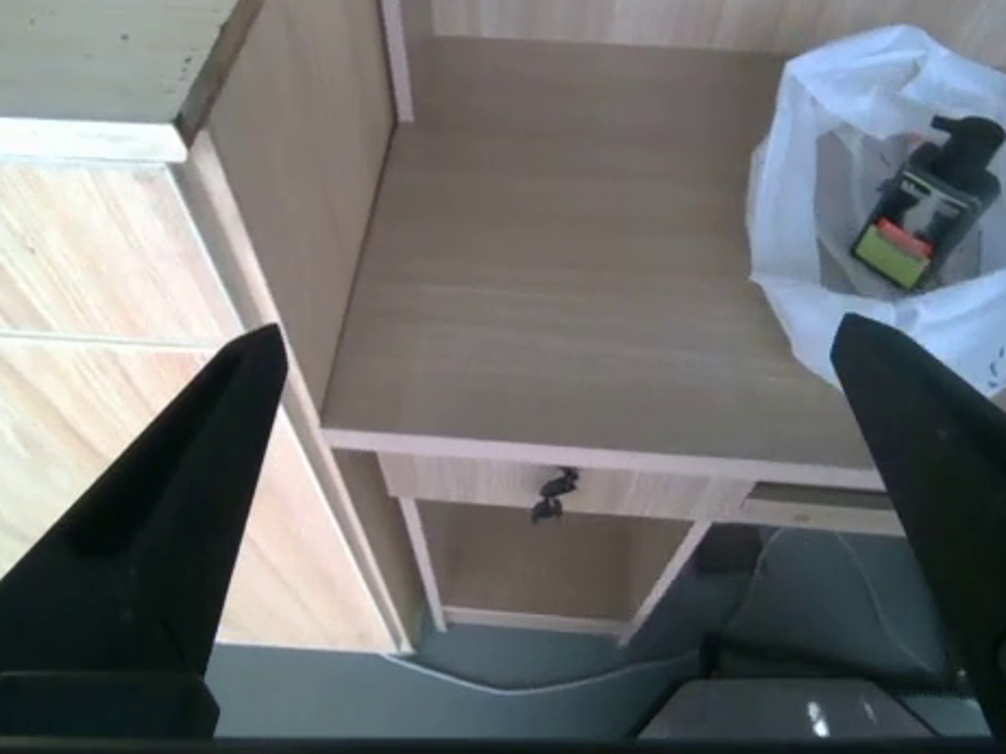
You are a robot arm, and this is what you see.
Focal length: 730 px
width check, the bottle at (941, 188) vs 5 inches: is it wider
No
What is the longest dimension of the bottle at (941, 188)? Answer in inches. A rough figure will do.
Approx. 5 inches
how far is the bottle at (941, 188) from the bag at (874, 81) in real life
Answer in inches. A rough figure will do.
Approx. 5 inches
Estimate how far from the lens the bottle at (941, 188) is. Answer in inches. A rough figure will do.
Approx. 19 inches
